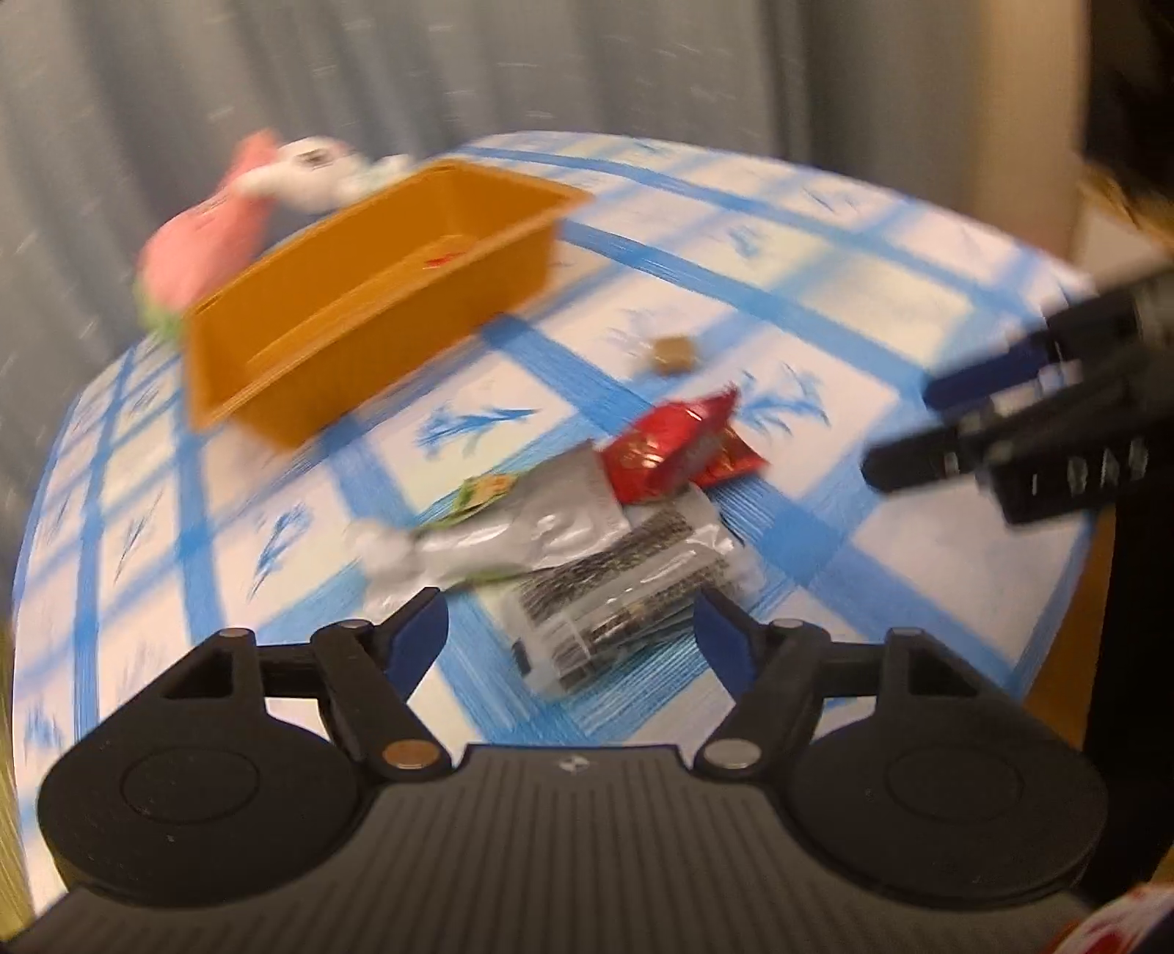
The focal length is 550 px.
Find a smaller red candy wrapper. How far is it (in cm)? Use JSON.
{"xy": [674, 442], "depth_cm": 17.9}
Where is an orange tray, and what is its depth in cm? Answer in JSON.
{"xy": [336, 343], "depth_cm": 26.9}
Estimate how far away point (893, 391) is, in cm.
22.7
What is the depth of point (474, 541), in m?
0.200
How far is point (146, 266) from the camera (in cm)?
43.1
